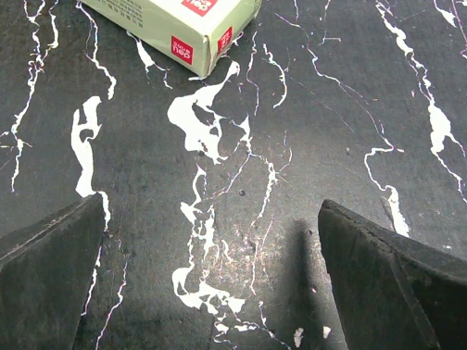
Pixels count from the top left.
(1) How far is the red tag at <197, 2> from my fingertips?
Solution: It's 91 millimetres.
